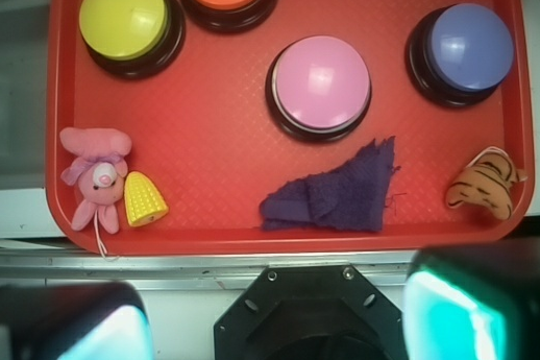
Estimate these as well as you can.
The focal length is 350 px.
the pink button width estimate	7.6 centimetres.
